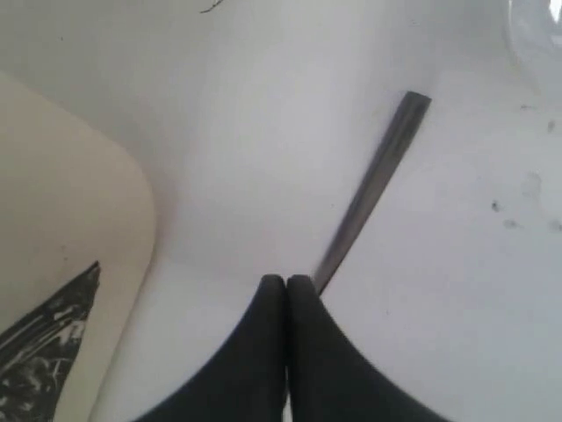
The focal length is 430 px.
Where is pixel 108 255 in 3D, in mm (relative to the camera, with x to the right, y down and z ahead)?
(-61, 23, 154)

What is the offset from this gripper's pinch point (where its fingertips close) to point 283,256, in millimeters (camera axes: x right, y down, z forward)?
(0, -6, 51)

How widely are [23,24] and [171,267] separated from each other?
0.577 ft

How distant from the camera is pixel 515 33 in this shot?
0.155m

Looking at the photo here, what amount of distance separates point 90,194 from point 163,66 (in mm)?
97

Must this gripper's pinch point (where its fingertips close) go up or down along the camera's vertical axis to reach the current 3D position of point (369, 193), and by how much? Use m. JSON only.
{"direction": "up", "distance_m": 0.031}

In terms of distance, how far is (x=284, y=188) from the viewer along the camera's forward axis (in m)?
0.178

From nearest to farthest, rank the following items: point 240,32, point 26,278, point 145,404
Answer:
point 26,278 < point 145,404 < point 240,32

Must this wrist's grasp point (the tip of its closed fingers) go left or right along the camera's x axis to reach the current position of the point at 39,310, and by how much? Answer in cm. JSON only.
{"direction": "left", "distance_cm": 7.3}

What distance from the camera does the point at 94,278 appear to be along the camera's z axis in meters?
0.149

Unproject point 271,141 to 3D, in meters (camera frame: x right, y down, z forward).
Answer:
(-0.003, -0.022, 0.185)

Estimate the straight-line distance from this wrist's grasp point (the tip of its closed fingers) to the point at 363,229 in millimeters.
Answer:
56

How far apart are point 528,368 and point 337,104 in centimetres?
11.4

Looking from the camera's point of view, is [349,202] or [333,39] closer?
[349,202]

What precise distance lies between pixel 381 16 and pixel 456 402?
0.148 meters

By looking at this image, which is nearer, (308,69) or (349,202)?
(349,202)

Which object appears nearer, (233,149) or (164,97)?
(233,149)

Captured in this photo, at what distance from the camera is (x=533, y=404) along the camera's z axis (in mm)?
133

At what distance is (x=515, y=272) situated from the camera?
0.143 metres

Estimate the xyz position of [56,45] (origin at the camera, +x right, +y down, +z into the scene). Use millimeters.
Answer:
(-122, -80, 239)

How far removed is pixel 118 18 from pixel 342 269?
0.178m

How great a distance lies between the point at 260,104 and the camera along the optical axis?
0.191 metres

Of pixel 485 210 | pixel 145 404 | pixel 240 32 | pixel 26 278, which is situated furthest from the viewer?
pixel 240 32

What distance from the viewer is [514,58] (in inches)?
6.14

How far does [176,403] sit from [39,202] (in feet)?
0.273

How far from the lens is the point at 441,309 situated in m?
0.148

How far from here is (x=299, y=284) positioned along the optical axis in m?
0.109
